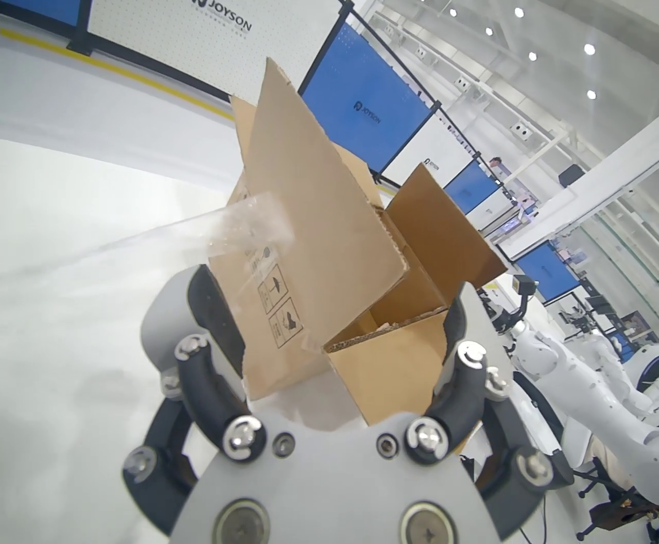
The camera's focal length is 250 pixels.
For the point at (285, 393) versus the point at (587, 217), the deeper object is the point at (587, 217).
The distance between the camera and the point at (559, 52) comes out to 4.4 m.
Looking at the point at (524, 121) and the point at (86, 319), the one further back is the point at (524, 121).
